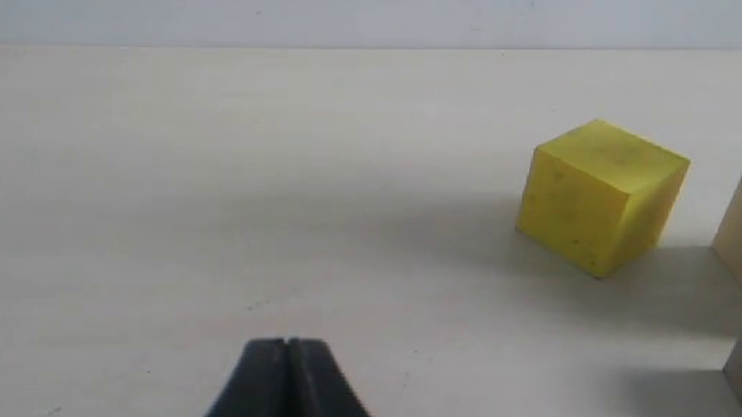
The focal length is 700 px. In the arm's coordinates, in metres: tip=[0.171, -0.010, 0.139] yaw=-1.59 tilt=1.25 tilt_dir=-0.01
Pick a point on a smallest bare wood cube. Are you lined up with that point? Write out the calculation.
Smallest bare wood cube: at (728, 243)
Spot straight below the gripper: below the image
Offset right in the image ≈ 0.254 m
Offset up in the image ≈ 0.232 m
Image right, in the arm's axes = (cos(yaw), sin(yaw)) = (cos(-1.59), sin(-1.59)) = (-0.019, -1.000)
Image up, in the arm's axes = (-sin(yaw), cos(yaw)) = (1.000, -0.019)
Move = offset right × image right + offset up × image up = 0.254 × (-0.019, -1.000) + 0.232 × (1.000, -0.019) = (0.227, -0.258) m
Goal = tip + move = (0.171, -0.010) + (0.227, -0.258) = (0.398, -0.268) m
Distance to move = √(0.227² + (-0.258)²) = 0.344 m
Lined up (within 0.02 m)? 0.344 ≥ 0.02, so no
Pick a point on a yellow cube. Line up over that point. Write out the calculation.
Yellow cube: at (602, 187)
Spot straight below the gripper: below the image
Offset right in the image ≈ 0.166 m
Offset up in the image ≈ 0.225 m
Image right, in the arm's axes = (cos(yaw), sin(yaw)) = (cos(-1.59), sin(-1.59)) = (-0.019, -1.000)
Image up, in the arm's axes = (-sin(yaw), cos(yaw)) = (1.000, -0.019)
Move = offset right × image right + offset up × image up = 0.166 × (-0.019, -1.000) + 0.225 × (1.000, -0.019) = (0.222, -0.170) m
Goal = tip + move = (0.171, -0.010) + (0.222, -0.170) = (0.393, -0.180) m
Distance to move = √(0.222² + (-0.170)²) = 0.280 m
Lined up to begin with (within 0.02 m)? 0.280 ≥ 0.02, so no
